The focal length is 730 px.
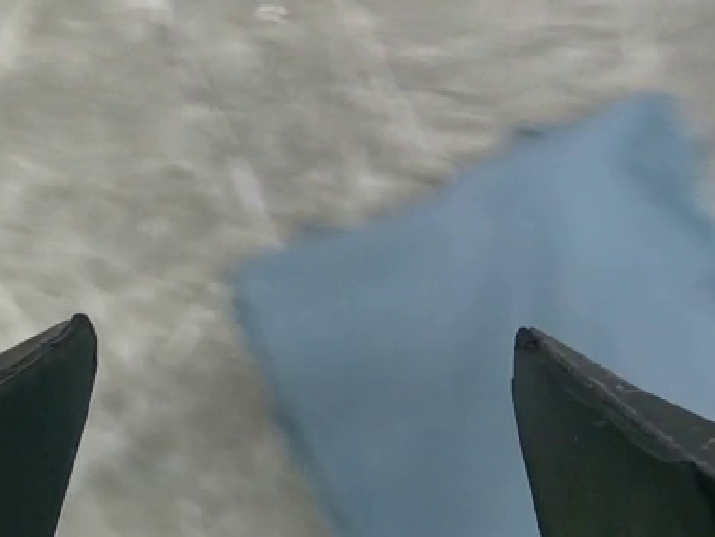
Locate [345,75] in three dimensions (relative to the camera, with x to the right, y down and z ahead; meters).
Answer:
(-0.007, -0.105, 0.396)

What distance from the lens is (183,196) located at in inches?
14.06

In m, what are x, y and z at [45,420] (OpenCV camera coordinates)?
(-0.053, 0.026, 0.122)

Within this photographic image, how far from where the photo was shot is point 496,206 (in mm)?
413

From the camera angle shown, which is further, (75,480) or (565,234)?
(565,234)

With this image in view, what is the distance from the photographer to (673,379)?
432 mm

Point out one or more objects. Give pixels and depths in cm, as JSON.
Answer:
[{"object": "slate-blue t-shirt", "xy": [455, 344], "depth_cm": 39.1}]

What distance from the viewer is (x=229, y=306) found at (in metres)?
0.356

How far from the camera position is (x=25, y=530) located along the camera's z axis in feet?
0.377

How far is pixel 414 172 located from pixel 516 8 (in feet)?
0.428

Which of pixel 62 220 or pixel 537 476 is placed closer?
pixel 537 476

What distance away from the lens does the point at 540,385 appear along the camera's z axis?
13.1 cm

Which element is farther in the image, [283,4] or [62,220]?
[283,4]

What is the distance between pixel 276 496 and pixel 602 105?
0.983 feet

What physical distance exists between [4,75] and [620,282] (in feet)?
1.150

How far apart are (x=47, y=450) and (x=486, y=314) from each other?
0.994ft

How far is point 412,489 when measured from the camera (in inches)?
14.57

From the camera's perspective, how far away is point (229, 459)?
344 millimetres
